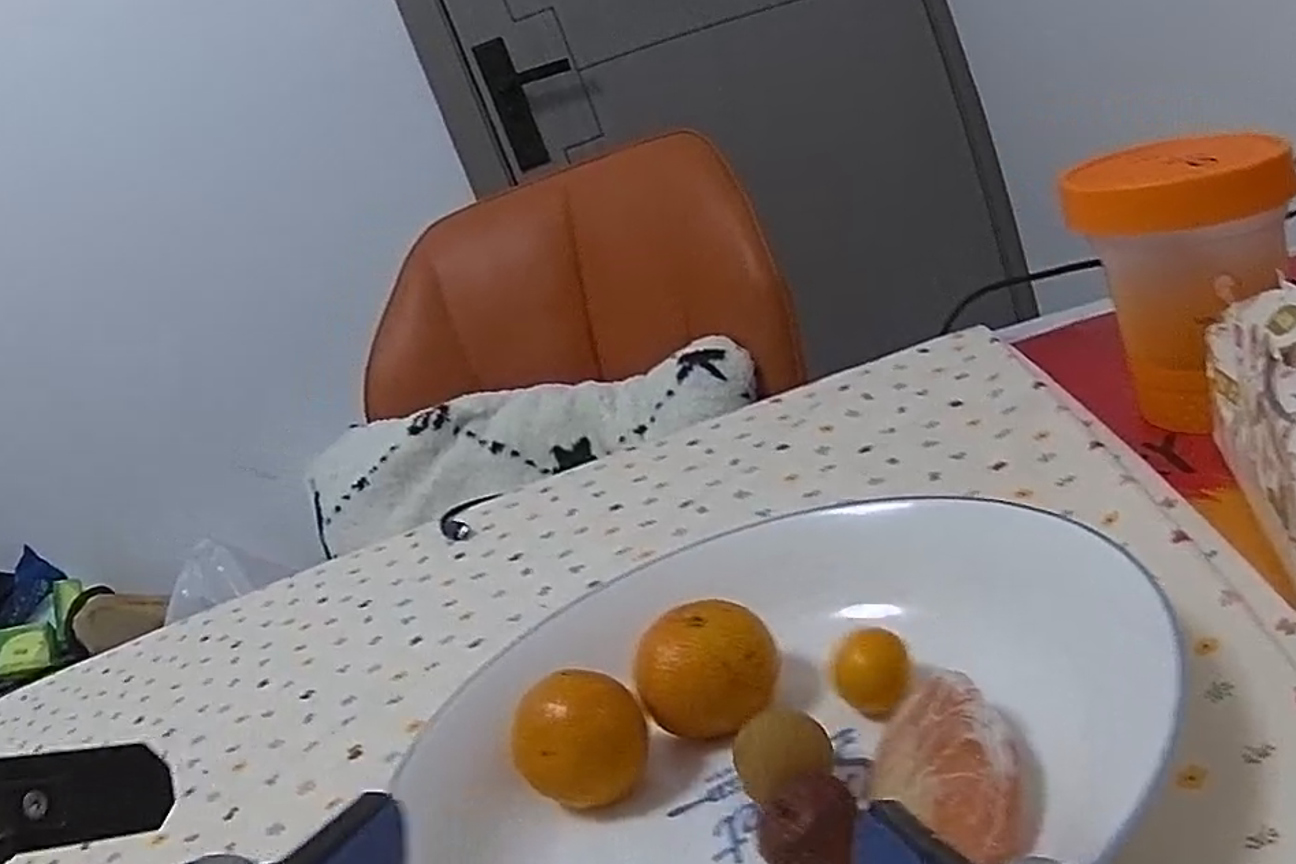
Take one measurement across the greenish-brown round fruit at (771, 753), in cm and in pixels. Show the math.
Real size: about 2.3 cm
Edges: (736, 770), (823, 729)
Apparent size = sqrt((823 - 736)^2 + (770 - 729)^2) = 96 px
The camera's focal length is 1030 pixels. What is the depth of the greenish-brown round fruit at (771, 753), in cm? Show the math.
Depth = focal length * real size / apparent size = 1030 * 2.3 / 96 = 24.7 cm
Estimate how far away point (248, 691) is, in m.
0.472
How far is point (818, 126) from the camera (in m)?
1.597
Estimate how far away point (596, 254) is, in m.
0.976
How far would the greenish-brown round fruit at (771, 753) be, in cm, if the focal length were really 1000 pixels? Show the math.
Depth = focal length * real size / apparent size = 1000 * 2.3 / 96 = 24.0 cm
